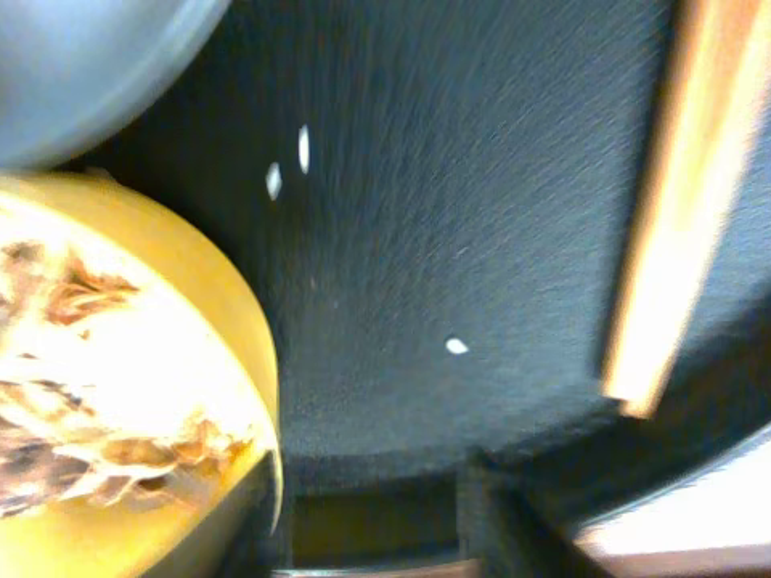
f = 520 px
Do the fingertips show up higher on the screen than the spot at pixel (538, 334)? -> no
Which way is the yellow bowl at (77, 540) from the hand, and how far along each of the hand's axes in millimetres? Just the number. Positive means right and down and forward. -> (-81, 50, 25)
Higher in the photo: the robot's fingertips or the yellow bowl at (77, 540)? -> the robot's fingertips
